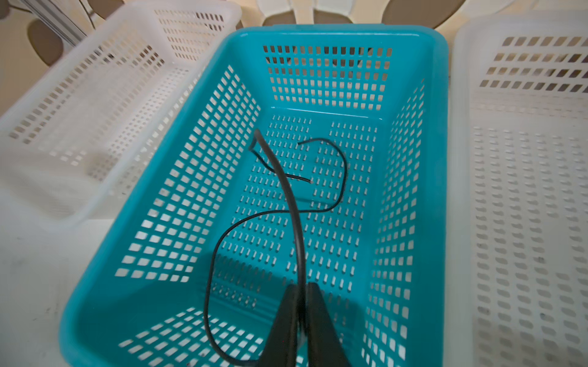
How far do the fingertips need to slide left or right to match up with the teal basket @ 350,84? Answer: 6.8 centimeters right
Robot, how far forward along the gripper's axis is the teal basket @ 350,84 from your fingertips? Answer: 24.8 centimeters
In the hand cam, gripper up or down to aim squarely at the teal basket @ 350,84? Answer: Up
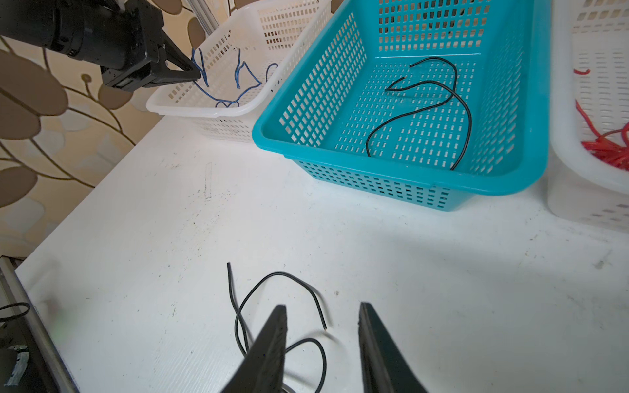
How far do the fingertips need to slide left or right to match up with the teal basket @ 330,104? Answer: 1.5 centimeters right
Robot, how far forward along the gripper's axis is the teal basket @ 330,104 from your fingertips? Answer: 31.6 centimeters
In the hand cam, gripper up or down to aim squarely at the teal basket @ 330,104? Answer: Up
